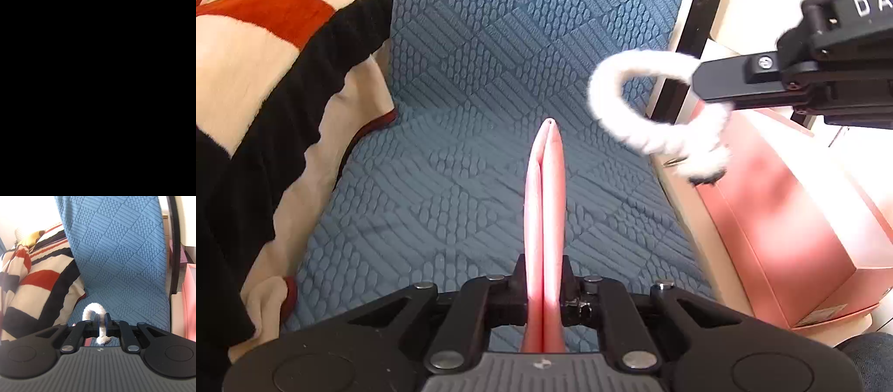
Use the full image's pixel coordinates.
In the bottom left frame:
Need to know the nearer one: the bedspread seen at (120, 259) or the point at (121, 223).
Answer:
Looks like the point at (121, 223).
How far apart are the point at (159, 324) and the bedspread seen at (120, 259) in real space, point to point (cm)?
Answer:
I'd say 25.1 cm.
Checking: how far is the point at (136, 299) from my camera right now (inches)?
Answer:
15.3 in.
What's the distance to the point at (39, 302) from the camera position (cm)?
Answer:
It's about 35.1 cm away.
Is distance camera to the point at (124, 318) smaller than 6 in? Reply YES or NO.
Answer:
NO
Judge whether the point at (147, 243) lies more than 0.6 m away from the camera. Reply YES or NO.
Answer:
NO
